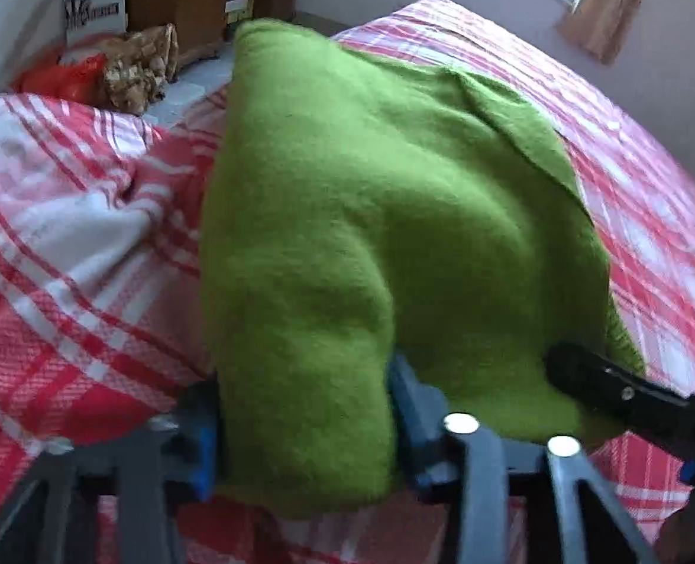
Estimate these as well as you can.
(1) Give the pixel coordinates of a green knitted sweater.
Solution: 355,214
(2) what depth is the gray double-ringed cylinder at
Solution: There isn't a gray double-ringed cylinder in this view.
